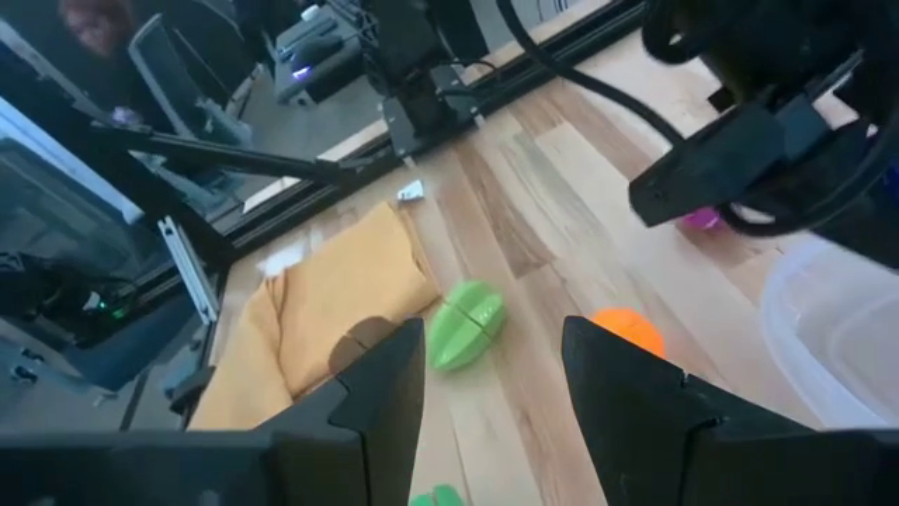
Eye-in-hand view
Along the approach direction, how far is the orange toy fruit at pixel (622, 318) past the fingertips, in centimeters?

~15.5 cm

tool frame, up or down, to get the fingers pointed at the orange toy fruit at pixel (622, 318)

down

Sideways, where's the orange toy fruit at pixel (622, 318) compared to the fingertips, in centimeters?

9.5 cm right

